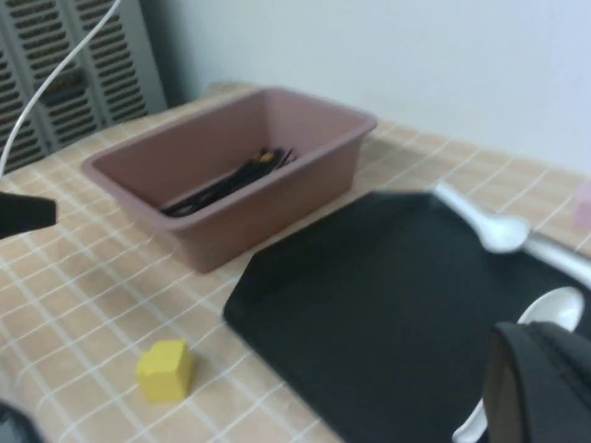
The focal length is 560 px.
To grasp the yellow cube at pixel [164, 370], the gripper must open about 5.1 cm.
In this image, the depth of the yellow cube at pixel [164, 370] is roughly 47.0 cm.
